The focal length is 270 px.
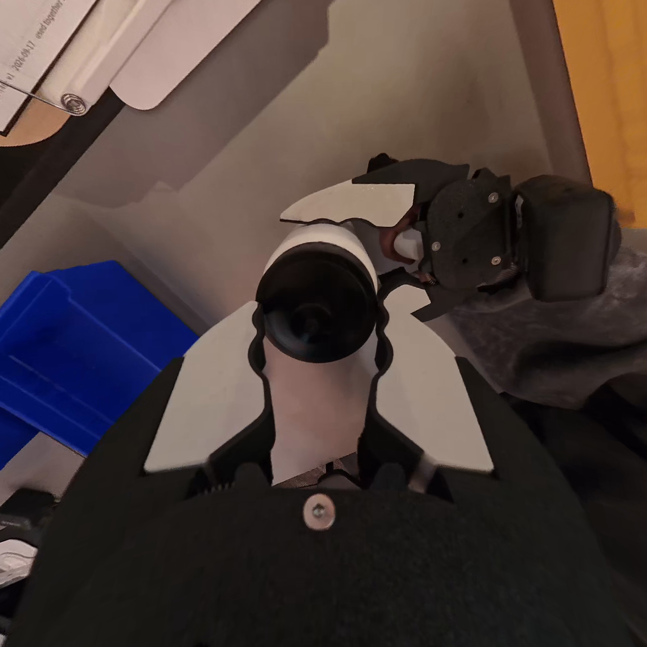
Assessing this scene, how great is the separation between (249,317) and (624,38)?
32.7cm

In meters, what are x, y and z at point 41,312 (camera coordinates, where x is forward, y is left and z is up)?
(0.331, 0.345, 0.013)

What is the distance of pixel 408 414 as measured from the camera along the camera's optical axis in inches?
2.81

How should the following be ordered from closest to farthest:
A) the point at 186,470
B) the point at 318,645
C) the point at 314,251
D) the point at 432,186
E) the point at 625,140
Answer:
the point at 318,645 → the point at 186,470 → the point at 314,251 → the point at 432,186 → the point at 625,140

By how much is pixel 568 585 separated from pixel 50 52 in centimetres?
29.6

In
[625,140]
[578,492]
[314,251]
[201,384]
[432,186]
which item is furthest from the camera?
[578,492]

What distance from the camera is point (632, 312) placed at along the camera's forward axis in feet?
0.839

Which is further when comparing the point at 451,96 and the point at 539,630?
the point at 451,96

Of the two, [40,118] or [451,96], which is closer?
[40,118]

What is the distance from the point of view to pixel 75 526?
0.165 feet

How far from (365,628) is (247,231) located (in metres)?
0.345

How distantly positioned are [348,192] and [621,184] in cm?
27.9

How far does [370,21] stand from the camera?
242mm

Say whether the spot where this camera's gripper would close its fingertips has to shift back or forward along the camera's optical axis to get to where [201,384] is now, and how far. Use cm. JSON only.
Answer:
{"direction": "back", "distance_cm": 6.3}

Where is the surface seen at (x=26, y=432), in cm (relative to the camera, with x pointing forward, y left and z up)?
(49.8, 54.4, -19.9)

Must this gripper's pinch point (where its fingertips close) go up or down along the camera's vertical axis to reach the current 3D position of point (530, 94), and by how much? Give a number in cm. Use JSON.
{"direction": "up", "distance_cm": 21.1}

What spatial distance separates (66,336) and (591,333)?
0.673m

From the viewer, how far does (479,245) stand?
0.182m

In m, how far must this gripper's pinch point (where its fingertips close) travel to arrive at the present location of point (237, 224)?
0.237

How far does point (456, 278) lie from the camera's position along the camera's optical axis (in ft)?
0.630

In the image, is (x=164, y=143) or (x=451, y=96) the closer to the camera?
(x=451, y=96)

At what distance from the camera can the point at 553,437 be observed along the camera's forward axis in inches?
15.96

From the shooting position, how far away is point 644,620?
0.879ft

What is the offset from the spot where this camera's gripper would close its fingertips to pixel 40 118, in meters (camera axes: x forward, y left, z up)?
(0.039, 0.188, 0.127)

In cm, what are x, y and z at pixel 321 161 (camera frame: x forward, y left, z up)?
(29.3, 0.2, 17.5)

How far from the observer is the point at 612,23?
19.5 cm

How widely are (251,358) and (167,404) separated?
2.8 cm
